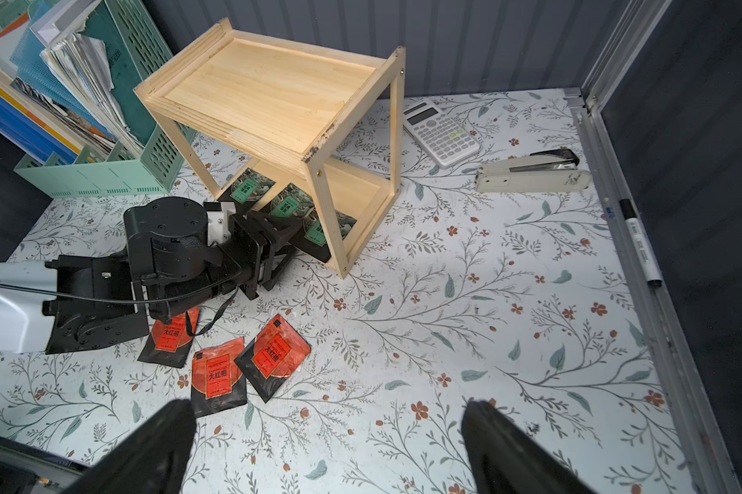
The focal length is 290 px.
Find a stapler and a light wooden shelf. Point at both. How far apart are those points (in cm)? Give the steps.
Stapler: at (533, 176), depth ~ 45.1 cm
Light wooden shelf: at (265, 93), depth ~ 34.8 cm
Offset across the image ~ 40.3 cm
Depth offset = 45.1 - 34.8 = 10.3 cm
Total distance = sqrt(offset across the image**2 + depth offset**2) = sqrt(40.3**2 + 10.3**2) = 41.6 cm
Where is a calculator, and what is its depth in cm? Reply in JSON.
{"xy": [441, 131], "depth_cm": 54.5}
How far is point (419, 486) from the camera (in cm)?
31.3
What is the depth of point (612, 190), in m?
0.440
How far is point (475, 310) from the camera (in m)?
0.391
